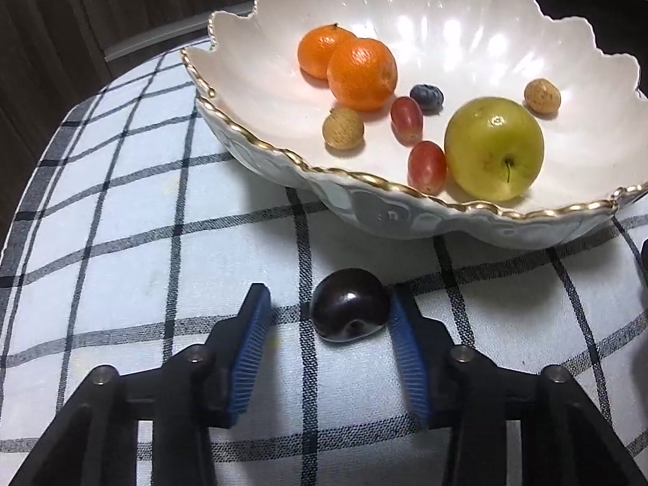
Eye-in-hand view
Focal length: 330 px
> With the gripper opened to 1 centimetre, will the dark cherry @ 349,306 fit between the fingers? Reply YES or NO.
NO
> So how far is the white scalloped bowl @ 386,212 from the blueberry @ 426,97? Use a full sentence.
As the crow flies, the white scalloped bowl @ 386,212 to the blueberry @ 426,97 is 129 millimetres.
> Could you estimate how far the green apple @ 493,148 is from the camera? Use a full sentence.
Measured from the camera, the green apple @ 493,148 is 121 millimetres away.
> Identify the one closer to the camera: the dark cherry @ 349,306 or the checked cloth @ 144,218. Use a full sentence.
Looking at the dark cherry @ 349,306 and the checked cloth @ 144,218, what sits nearer the lens is the dark cherry.
